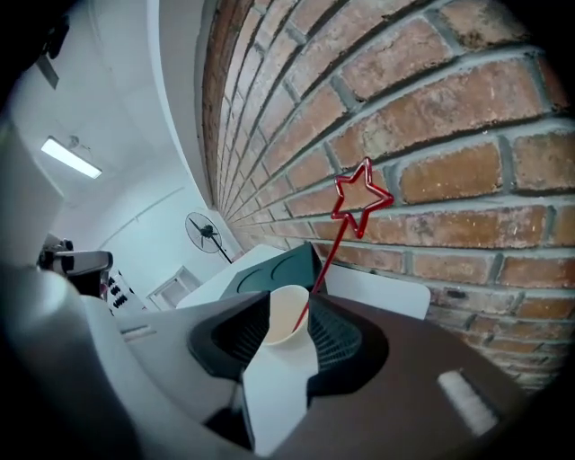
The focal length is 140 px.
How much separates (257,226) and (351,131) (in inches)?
24.37

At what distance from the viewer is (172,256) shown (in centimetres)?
224.1

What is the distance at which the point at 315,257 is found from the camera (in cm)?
29.6

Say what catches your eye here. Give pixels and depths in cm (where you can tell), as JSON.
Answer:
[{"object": "cup", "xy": [286, 315]}, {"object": "star", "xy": [361, 195], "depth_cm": 16.9}]

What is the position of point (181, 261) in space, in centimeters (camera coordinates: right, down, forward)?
(-224.6, 69.5, 233.6)

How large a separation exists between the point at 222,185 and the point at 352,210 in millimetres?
913

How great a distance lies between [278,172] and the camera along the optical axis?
11.29 inches

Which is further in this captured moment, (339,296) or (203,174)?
(203,174)

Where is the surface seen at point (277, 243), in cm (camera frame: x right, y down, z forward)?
(-5.6, 6.7, 58.2)

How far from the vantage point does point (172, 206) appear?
7.388ft

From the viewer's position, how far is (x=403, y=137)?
9.3 centimetres

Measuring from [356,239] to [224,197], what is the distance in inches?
43.59

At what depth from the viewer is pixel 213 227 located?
2199 millimetres

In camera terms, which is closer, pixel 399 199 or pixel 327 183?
pixel 399 199

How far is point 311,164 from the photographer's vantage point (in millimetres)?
207

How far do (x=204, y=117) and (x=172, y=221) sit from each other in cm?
273.2

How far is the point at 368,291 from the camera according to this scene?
0.203 m

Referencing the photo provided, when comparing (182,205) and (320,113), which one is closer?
(320,113)
